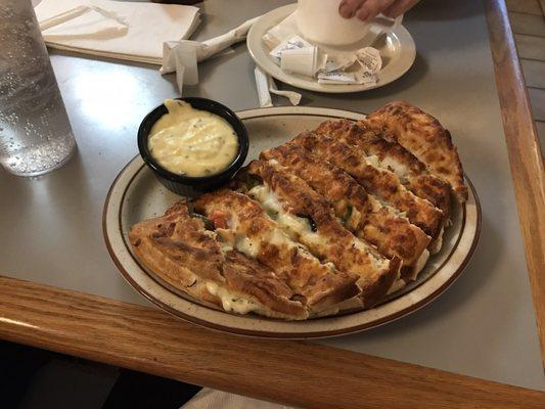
the white saucer max extent: 166 mm
deeper object, the black ramekin vs the white saucer: the white saucer
the black ramekin width: 81 mm
point-to-point distance the black ramekin at 188,180–the white saucer at 385,43: 326 mm
